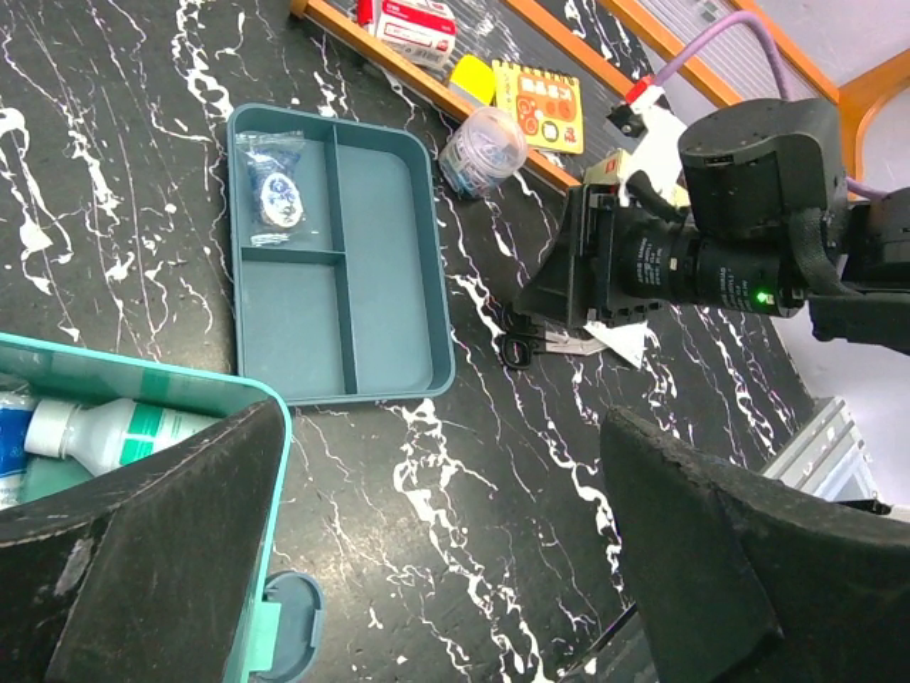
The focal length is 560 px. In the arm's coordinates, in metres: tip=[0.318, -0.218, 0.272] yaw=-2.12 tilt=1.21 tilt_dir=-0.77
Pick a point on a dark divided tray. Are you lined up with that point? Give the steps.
Dark divided tray: at (384, 256)
Where the gripper would land if it went straight down: (247, 467)
Error right in the picture ≈ 0.088 m
Error up in the picture ≈ 0.167 m
Picture right, in the arm's axes = (cos(yaw), sin(yaw)) = (cos(-2.12), sin(-2.12)) = (-0.522, -0.853)
Picture up, in the arm's axes = (-sin(yaw), cos(yaw)) = (0.853, -0.522)
Move = error right · picture right + error up · picture up = 0.088 · (-0.522, -0.853) + 0.167 · (0.853, -0.522) = (0.097, -0.162) m
New position = tip + move = (0.318, -0.218) + (0.097, -0.162) = (0.415, -0.380) m
Distance to move = √(0.097² + (-0.162)²) = 0.189 m
Lined up (within 0.02 m)? 0.189 ≥ 0.02, so no
